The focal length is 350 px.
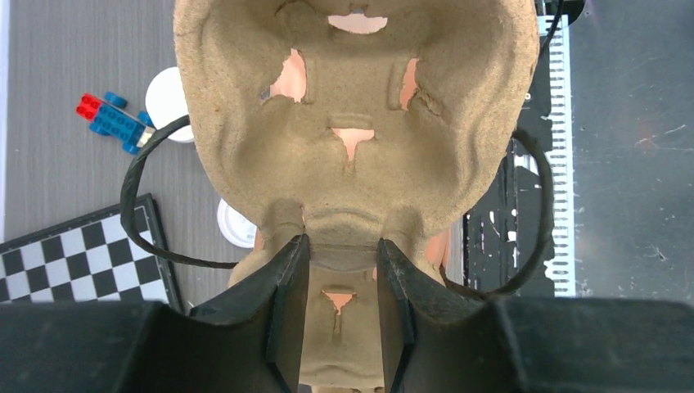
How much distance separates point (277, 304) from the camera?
91 millimetres

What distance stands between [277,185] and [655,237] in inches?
19.22

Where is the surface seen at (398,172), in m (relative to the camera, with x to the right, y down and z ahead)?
(0.020, -0.010, 0.139)

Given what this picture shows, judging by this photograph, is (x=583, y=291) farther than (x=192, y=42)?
Yes

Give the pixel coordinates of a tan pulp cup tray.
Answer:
(352, 98)

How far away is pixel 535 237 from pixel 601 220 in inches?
3.10

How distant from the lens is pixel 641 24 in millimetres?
430

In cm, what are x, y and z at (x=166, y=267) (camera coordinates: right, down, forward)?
(-25.2, 9.6, 49.2)

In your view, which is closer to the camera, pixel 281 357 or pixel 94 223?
pixel 281 357

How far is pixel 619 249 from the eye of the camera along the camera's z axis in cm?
42.4

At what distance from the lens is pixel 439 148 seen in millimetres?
124

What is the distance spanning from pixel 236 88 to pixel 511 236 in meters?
0.422

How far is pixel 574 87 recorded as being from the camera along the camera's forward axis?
0.438 metres

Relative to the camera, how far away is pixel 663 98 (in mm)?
422

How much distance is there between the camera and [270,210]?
0.136m

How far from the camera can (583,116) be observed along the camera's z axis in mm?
436

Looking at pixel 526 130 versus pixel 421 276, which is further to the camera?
pixel 526 130

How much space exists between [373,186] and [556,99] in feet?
1.346
